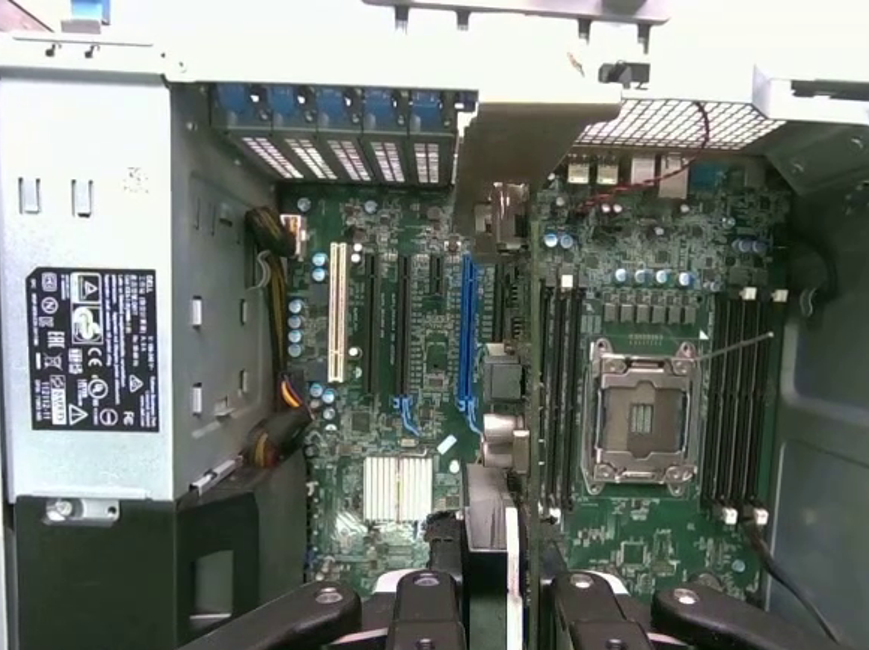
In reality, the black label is 49 millimetres wide.
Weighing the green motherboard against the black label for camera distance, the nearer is the black label.
